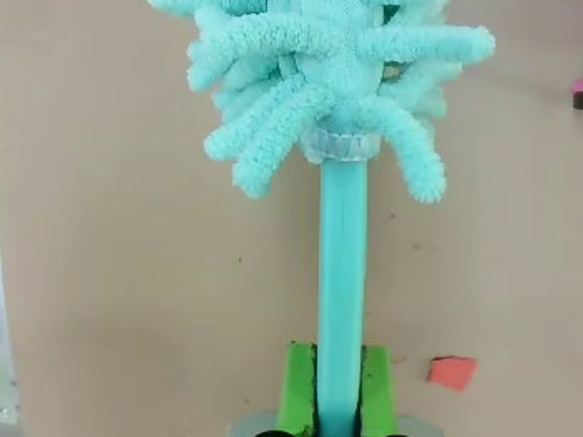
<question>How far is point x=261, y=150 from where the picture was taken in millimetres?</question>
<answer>116</answer>
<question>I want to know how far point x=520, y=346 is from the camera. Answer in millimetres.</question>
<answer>367</answer>
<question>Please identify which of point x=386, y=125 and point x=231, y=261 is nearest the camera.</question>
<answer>point x=386, y=125</answer>
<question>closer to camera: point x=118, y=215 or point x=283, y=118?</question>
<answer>point x=283, y=118</answer>
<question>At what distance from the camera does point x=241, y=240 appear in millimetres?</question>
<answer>370</answer>
